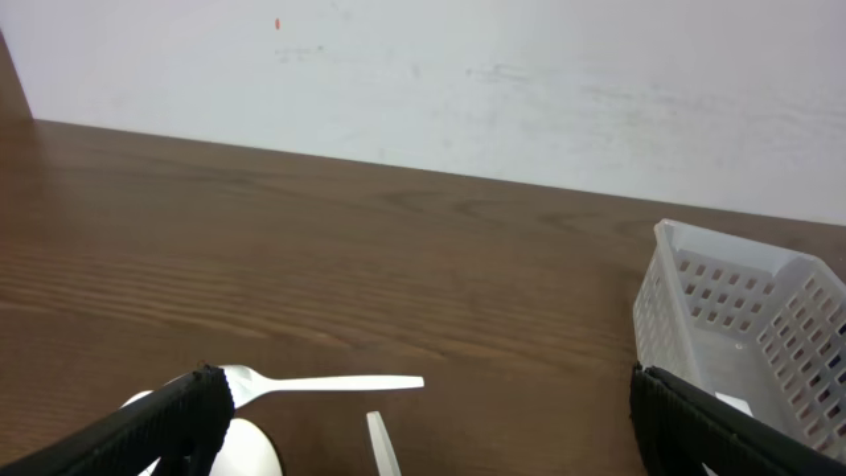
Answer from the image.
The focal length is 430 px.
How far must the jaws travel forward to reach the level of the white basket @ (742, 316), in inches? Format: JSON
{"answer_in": 8.4}
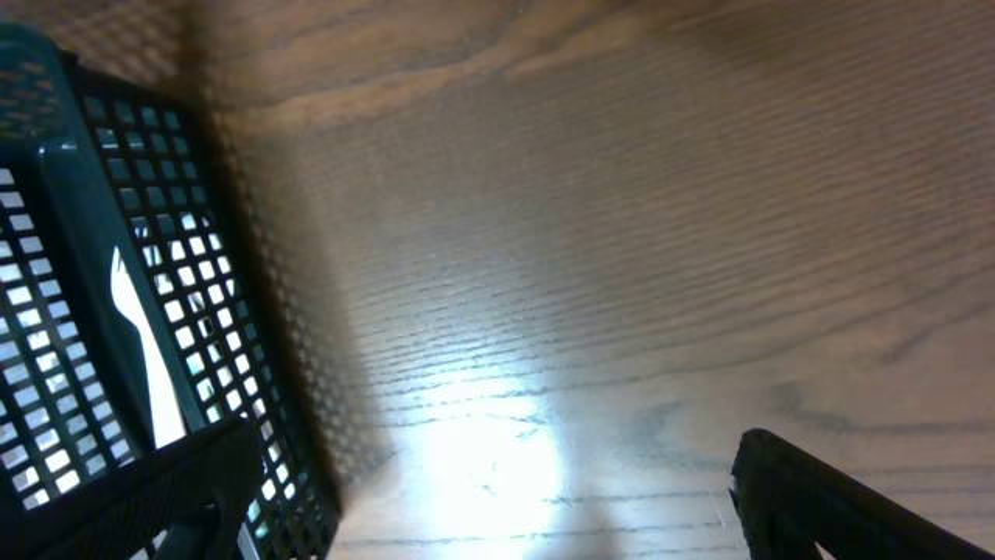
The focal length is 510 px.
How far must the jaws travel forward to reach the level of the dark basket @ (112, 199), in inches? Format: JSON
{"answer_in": 4.4}
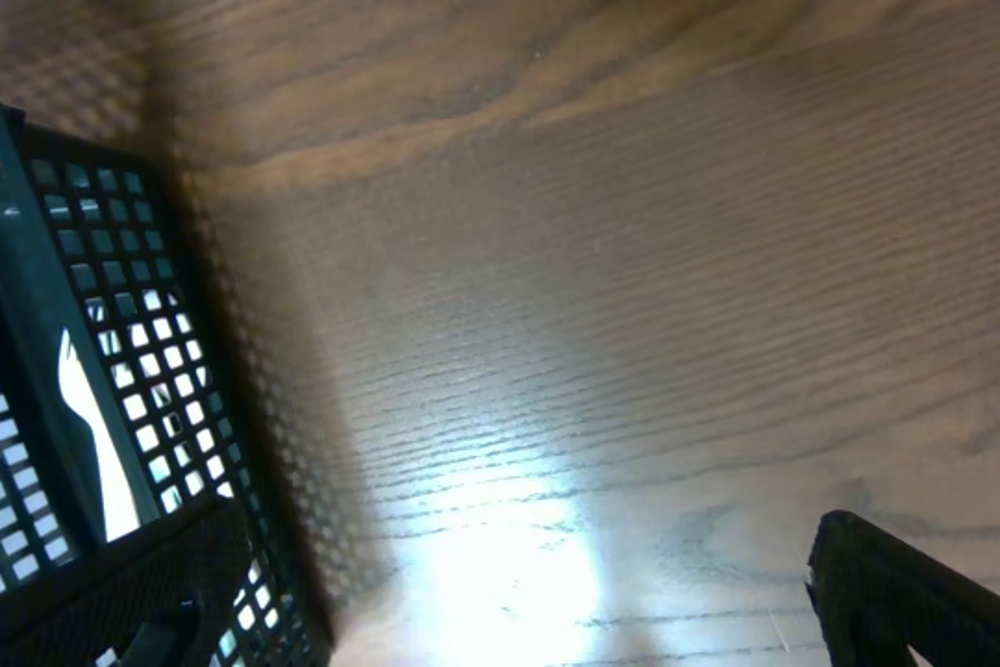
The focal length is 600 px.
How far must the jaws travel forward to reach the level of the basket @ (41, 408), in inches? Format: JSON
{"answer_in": 6.9}
